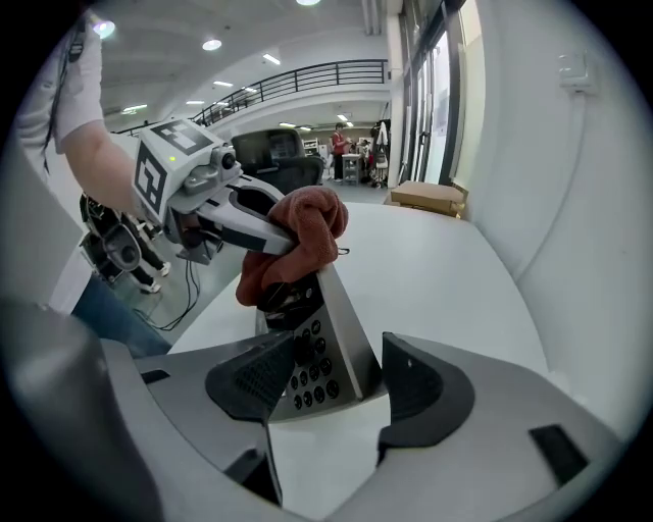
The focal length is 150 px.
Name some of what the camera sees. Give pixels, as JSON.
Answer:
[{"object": "cloth", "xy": [298, 243]}]

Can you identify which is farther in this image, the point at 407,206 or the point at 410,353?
the point at 407,206

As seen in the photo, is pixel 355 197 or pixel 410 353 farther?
pixel 355 197

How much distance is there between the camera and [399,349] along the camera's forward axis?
0.072 meters

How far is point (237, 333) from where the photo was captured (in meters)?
0.196

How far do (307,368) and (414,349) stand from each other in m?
0.070

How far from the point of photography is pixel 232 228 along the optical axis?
12.0 centimetres

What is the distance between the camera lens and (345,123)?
3.568 m

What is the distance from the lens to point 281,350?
0.077 m

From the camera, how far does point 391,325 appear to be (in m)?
0.206

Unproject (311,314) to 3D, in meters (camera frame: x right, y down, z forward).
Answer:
(-0.015, 0.041, 0.108)

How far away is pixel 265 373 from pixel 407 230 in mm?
457

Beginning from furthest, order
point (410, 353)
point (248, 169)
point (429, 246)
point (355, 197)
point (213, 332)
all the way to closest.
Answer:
point (355, 197) → point (248, 169) → point (429, 246) → point (213, 332) → point (410, 353)

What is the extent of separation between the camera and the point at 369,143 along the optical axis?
10.486ft

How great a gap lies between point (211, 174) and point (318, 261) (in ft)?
0.436

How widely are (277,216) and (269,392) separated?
13.6 cm

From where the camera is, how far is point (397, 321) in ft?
0.690

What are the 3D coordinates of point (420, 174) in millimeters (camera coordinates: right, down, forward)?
(1263, -1203, 1869)
